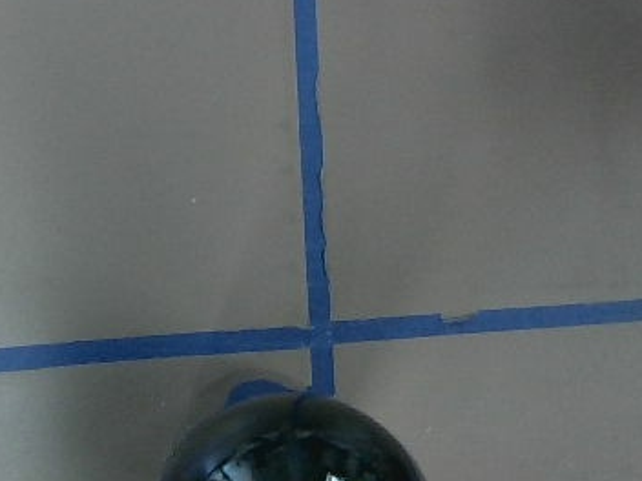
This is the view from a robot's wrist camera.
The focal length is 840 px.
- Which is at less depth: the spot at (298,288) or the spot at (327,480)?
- the spot at (327,480)
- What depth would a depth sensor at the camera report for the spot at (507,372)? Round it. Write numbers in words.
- thirty-nine centimetres
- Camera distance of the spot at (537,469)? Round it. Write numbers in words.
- thirty-nine centimetres
